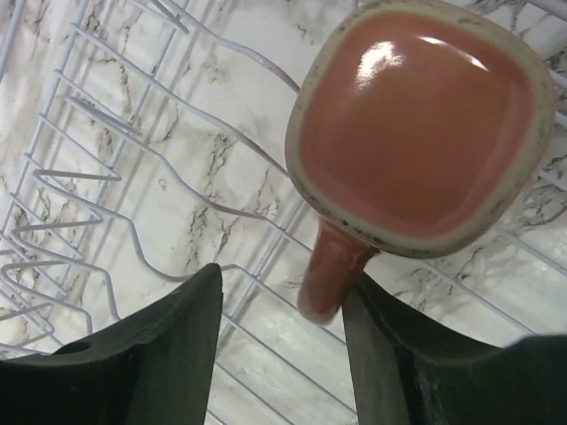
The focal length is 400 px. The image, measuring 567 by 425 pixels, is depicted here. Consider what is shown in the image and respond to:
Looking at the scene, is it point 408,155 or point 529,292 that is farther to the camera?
point 529,292

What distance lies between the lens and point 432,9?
0.076 meters

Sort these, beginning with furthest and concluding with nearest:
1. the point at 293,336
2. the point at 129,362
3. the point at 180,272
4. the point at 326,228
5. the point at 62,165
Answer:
1. the point at 62,165
2. the point at 180,272
3. the point at 293,336
4. the point at 326,228
5. the point at 129,362

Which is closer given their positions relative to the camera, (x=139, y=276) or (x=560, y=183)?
(x=560, y=183)

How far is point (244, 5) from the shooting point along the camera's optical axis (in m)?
0.224

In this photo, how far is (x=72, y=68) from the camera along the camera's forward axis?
0.268 metres

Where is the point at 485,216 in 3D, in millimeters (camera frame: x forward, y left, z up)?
(78, -41, -1)

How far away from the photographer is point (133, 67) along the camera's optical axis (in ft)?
0.822

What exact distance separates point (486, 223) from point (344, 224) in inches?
1.18

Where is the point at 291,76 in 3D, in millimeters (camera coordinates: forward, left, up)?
(221, -4, 75)

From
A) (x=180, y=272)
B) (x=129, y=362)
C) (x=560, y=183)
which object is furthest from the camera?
(x=180, y=272)

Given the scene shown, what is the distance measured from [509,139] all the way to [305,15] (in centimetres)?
17.0

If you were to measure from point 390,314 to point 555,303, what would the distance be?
0.497 ft

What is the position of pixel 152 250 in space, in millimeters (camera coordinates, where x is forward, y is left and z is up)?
(267, 88, -26)

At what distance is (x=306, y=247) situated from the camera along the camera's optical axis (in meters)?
0.230

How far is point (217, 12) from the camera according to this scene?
230 millimetres

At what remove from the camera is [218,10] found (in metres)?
0.229

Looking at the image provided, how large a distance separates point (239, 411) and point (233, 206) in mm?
138

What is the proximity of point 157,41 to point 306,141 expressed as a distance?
0.197 meters

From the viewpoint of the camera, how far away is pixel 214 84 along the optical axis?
0.774 ft

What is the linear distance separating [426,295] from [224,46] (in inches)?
7.15

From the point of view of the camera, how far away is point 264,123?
0.229 meters
